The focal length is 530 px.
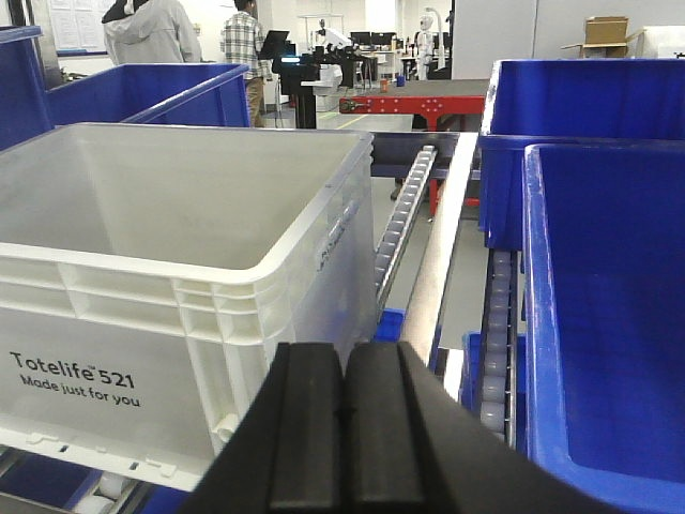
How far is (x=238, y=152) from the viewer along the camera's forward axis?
60.1cm

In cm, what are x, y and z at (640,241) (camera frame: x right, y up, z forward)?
(37.1, 0.0, 66.3)

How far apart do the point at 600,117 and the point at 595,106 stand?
0.02m

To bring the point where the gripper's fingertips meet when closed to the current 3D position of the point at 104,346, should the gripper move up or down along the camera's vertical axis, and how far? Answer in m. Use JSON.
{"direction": "down", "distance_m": 0.050}

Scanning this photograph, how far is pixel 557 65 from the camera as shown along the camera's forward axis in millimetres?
1028

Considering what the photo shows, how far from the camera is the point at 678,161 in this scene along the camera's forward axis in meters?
0.60

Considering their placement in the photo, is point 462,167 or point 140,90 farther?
point 140,90

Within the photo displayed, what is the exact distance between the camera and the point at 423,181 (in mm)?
1044

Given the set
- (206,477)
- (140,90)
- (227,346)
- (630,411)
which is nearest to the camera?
(206,477)

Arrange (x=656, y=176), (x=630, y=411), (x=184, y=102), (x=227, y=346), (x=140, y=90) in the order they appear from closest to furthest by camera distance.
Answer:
(x=227, y=346) → (x=630, y=411) → (x=656, y=176) → (x=184, y=102) → (x=140, y=90)

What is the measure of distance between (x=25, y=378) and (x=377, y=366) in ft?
1.55

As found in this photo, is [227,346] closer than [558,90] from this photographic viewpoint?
Yes

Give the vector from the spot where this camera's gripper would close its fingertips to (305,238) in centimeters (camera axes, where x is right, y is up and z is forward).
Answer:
(-2.6, 3.2, 25.5)

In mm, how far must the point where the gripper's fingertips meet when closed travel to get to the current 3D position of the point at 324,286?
320

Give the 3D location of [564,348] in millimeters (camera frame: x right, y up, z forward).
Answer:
(242, -116, 579)

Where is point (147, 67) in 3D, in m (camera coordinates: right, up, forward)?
(-0.460, 0.411, 1.257)

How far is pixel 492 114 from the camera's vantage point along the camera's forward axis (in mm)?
791

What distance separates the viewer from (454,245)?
0.74 m

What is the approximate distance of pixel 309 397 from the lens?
92mm

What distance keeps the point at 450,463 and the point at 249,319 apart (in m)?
0.28

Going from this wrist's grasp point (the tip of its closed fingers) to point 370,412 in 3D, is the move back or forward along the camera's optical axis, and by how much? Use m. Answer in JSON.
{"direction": "back", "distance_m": 0.032}

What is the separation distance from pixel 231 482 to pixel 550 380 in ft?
0.82

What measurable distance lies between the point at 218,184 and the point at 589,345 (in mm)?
455

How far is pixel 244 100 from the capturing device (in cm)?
124.1

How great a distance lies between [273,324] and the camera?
1.151 ft

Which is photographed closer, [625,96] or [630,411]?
[630,411]

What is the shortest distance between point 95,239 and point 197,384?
39.0 cm
